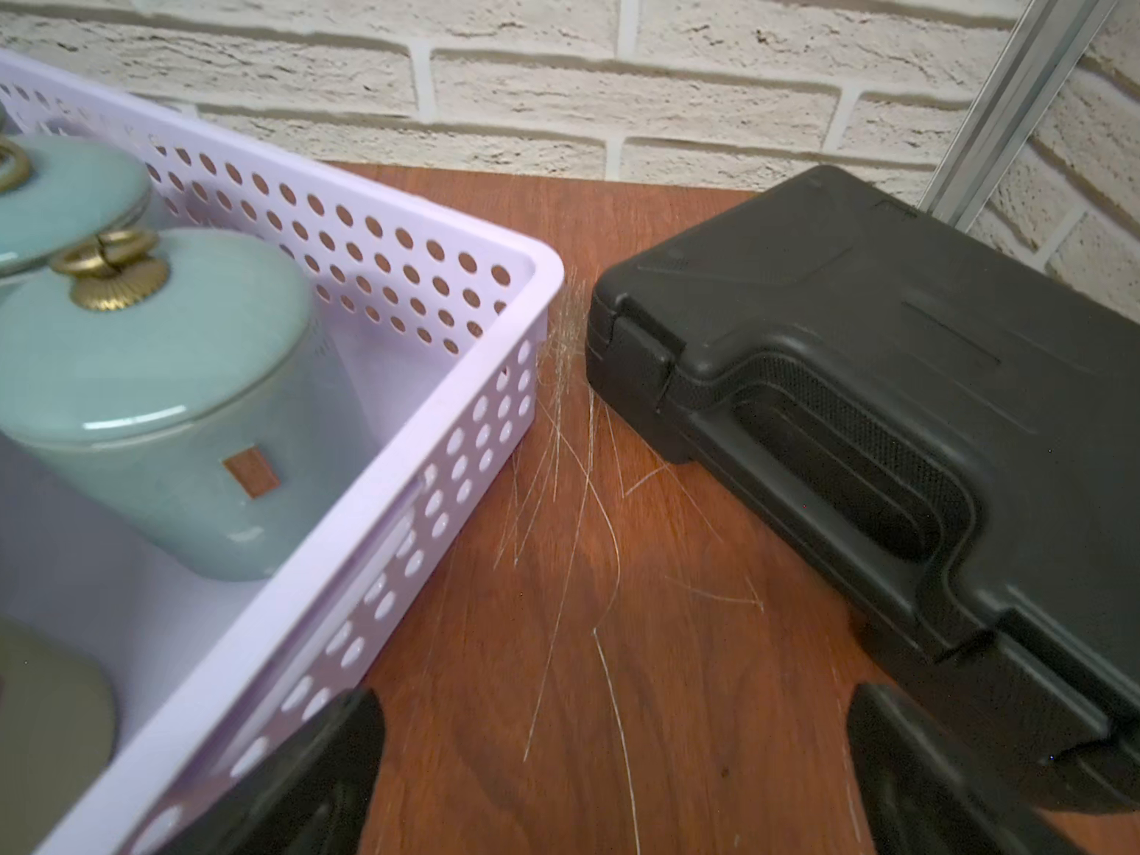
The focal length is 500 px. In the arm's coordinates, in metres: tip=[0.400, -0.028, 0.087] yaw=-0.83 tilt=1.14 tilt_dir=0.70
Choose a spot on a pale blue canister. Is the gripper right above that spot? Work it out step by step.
Pale blue canister: pixel (141, 384)
Spot straight below the gripper: (600, 771)
Error right in the picture ≈ -0.120 m
Error up in the picture ≈ 0.063 m
Picture right, in the arm's axes = (cos(yaw), sin(yaw)) = (cos(-0.83), sin(-0.83)) = (0.675, -0.738)
Picture up, in the arm's axes = (-sin(yaw), cos(yaw)) = (0.738, 0.675)
Move = error right * picture right + error up * picture up = -0.120 * (0.675, -0.738) + 0.063 * (0.738, 0.675) = (-0.035, 0.131) m
Target = tip + move = (0.400, -0.028) + (-0.035, 0.131) = (0.365, 0.103) m
Distance to move = sqrt((-0.035)^2 + 0.131^2) = 0.136 m
Lined up (within 0.02 m)? 0.136 >= 0.02, so no
